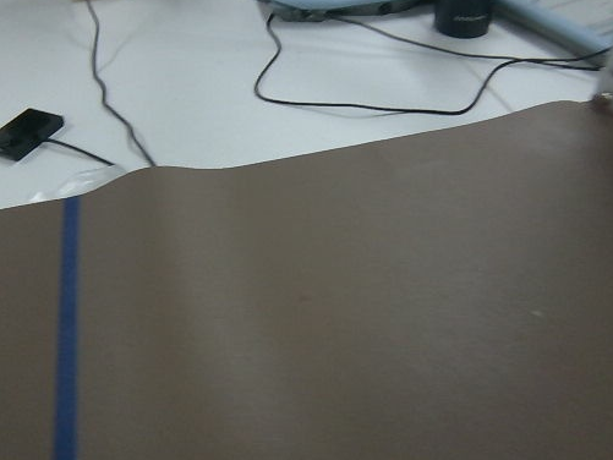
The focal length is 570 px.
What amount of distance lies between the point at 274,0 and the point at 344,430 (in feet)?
2.075

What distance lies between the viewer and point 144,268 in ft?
1.024

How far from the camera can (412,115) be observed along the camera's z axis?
0.594 metres

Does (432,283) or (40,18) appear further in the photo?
(40,18)

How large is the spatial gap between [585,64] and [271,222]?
1.576 feet

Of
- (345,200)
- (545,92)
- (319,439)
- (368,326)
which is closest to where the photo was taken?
(319,439)

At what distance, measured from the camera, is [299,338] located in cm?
27.7

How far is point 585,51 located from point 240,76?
0.388m

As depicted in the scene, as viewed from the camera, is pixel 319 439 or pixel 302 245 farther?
pixel 302 245

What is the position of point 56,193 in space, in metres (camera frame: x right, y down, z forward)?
(-0.232, -0.034, 0.523)

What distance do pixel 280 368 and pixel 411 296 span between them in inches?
3.05

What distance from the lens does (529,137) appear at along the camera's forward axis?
0.380m

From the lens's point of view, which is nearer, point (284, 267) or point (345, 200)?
point (284, 267)

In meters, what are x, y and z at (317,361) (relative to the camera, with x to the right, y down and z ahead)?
(0.005, 0.062, 0.268)

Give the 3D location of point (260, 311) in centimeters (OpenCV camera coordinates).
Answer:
(-2.4, 4.1, 28.9)

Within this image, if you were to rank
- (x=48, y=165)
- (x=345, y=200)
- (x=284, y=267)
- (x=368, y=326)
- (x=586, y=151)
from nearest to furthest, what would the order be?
(x=368, y=326)
(x=284, y=267)
(x=345, y=200)
(x=586, y=151)
(x=48, y=165)

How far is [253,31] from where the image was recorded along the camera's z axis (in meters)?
0.738

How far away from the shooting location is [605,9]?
2.206ft

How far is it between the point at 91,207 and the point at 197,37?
0.452 metres

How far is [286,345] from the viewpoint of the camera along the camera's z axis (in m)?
0.274

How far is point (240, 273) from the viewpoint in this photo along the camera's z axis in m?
0.307

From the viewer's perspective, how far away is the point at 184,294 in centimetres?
29.9

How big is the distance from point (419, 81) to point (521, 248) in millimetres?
371
